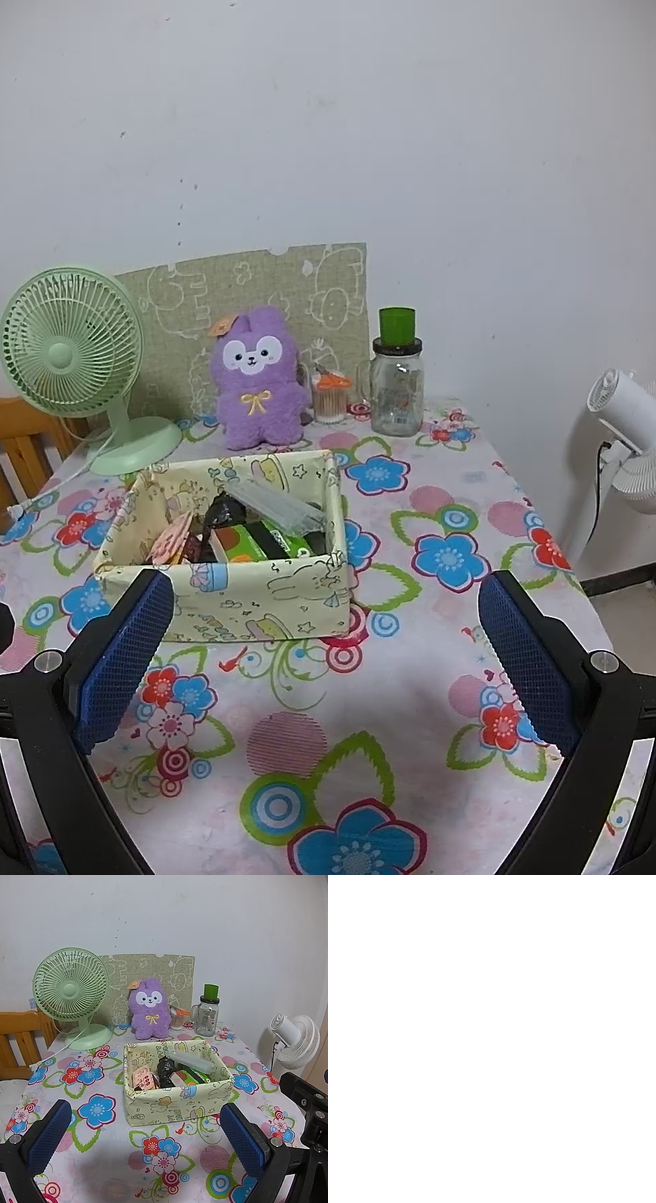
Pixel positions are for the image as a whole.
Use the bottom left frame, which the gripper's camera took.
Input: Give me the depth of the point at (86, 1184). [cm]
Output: 19.2 centimetres
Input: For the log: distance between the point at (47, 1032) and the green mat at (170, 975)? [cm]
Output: 55.2 centimetres
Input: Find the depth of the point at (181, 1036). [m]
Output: 0.645 metres
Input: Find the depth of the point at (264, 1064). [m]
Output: 1.013 metres
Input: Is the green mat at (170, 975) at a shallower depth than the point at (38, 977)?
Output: no
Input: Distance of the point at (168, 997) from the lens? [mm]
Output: 710 millimetres
